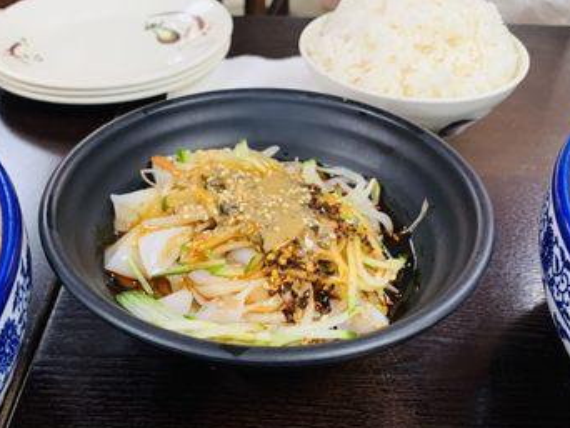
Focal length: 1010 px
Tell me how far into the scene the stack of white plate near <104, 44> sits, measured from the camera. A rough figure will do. 64 cm
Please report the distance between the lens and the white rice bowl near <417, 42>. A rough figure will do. 55 cm
